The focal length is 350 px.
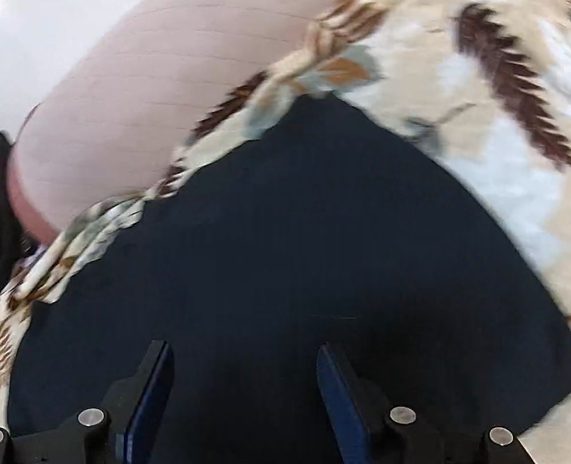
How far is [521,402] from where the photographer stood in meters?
0.095

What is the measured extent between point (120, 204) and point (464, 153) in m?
0.410

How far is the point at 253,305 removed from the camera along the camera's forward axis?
6.69 inches

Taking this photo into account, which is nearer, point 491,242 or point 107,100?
point 491,242

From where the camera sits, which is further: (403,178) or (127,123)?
(127,123)

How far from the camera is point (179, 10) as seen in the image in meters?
0.341

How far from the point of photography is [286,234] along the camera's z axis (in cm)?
18.5

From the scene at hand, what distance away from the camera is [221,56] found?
1.159 ft

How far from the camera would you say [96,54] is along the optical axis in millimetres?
376

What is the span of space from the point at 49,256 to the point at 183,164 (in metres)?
0.249

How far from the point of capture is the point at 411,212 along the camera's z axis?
159 millimetres

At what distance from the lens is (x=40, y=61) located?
50.3 centimetres

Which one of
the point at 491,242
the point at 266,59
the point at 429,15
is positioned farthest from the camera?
the point at 266,59

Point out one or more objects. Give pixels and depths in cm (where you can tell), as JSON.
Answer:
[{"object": "blanket", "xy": [549, 122]}, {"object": "backrest", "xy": [176, 54], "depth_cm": 35.4}]

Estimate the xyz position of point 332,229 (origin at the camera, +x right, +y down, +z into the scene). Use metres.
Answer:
(0.024, -0.001, 0.174)

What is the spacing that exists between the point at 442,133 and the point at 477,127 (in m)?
0.025

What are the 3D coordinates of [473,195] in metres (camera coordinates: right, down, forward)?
(0.090, -0.018, 0.151)

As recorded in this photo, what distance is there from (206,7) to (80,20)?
0.339 m
